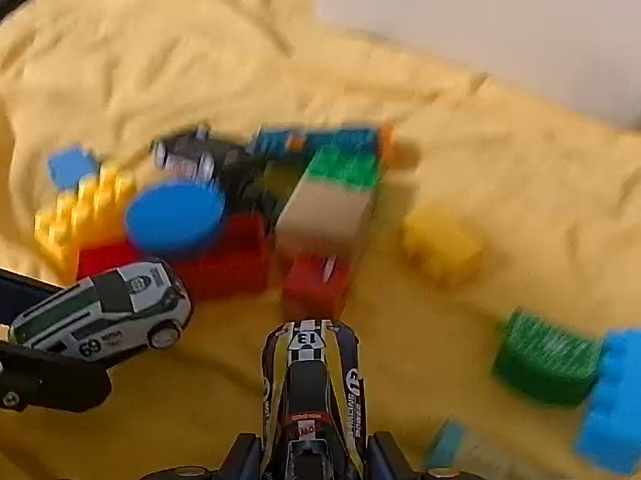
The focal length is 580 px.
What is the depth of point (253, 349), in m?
0.213
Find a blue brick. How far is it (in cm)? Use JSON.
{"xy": [624, 402], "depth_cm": 17.1}
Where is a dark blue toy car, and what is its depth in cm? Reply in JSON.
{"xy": [314, 421], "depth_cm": 13.6}
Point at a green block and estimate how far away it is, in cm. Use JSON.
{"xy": [546, 355], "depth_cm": 18.9}
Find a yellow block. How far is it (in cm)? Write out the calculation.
Pixel: (442, 247)
Edge pixels: (402, 216), (479, 273)
Size in the image = √((479 - 402)² + (273 - 216)²) = 96 px
Real size ≈ 4.0 cm
Distance from the camera = focal length · real size / size in the image = 580 · 4.0 / 96 = 24.2 cm
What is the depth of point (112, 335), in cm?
17.4
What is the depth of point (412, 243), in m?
0.233
